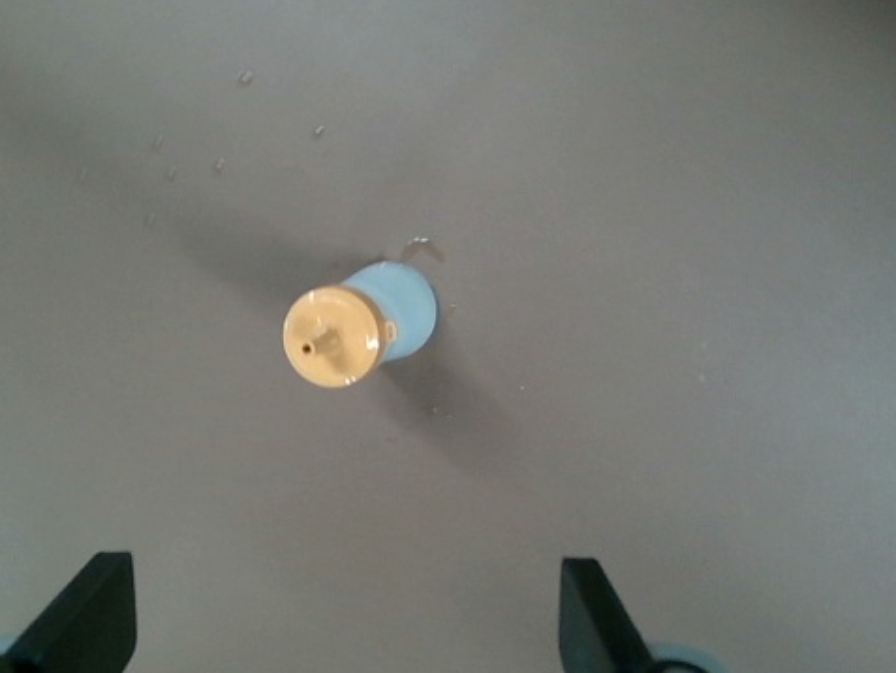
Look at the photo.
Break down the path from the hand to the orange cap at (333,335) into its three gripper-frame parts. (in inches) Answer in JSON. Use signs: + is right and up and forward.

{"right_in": -0.9, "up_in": 0.8, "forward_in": 8.9}

